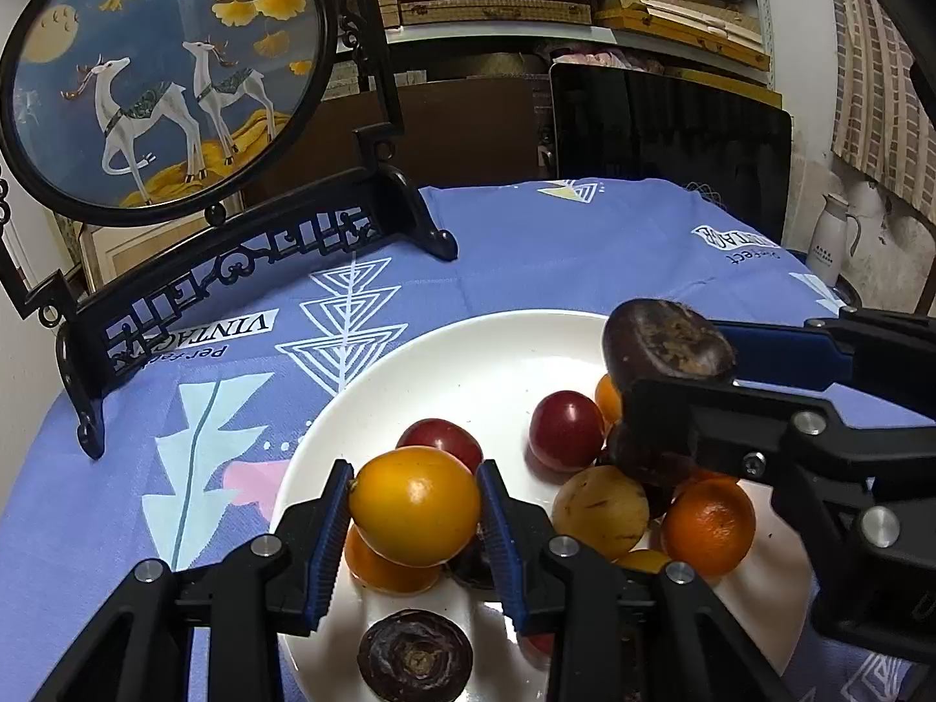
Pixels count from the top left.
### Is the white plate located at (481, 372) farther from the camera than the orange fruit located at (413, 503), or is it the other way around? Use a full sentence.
Seen from the camera, of the white plate located at (481, 372) and the orange fruit located at (413, 503) the further one is the white plate.

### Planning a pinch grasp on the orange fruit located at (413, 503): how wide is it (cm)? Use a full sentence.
The true width of the orange fruit located at (413, 503) is 3.5 cm.

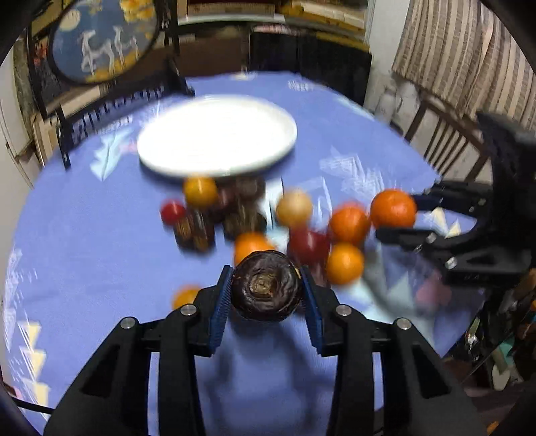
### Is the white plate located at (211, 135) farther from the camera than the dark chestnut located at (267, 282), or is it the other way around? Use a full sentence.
Seen from the camera, of the white plate located at (211, 135) and the dark chestnut located at (267, 282) the further one is the white plate.

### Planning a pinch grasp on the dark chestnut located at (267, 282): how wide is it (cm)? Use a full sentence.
The true width of the dark chestnut located at (267, 282) is 3.7 cm.

